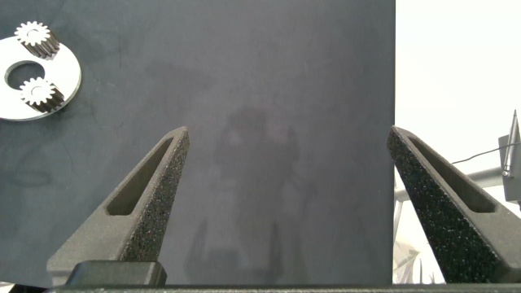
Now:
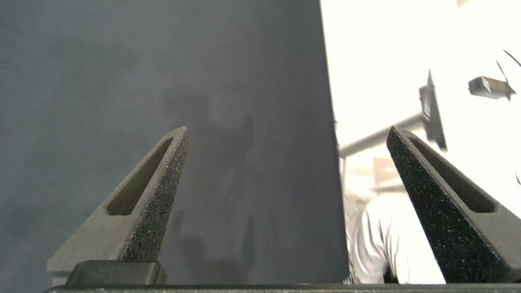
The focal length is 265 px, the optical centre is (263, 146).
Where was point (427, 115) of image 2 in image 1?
[507, 169]
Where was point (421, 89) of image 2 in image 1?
[501, 138]
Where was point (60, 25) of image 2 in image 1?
[157, 49]
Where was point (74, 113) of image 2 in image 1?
[154, 124]
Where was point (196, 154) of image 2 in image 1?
[250, 175]
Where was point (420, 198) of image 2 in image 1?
on the gripper
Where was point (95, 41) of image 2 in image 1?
[181, 64]
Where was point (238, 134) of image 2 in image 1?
[293, 162]
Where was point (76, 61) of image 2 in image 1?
[164, 80]
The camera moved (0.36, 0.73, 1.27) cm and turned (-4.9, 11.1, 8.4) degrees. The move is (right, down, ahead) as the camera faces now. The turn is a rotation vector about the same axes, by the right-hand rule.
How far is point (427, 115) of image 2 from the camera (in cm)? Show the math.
In image 1: (507, 169)
Lens distortion: small
Corrected for the turn = (507, 169) rotated by (4.9, -11.1, -8.4) degrees = (425, 117)
Shift in x = 425 - 427 = -2 px, too small to triangulate
Depth by eye: about 75.8 cm
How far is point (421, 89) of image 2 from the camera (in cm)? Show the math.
In image 1: (501, 138)
Lens distortion: small
Corrected for the turn = (501, 138) rotated by (4.9, -11.1, -8.4) degrees = (419, 91)
Shift in x = 419 - 421 = -2 px, too small to triangulate
Depth by eye: about 77.5 cm
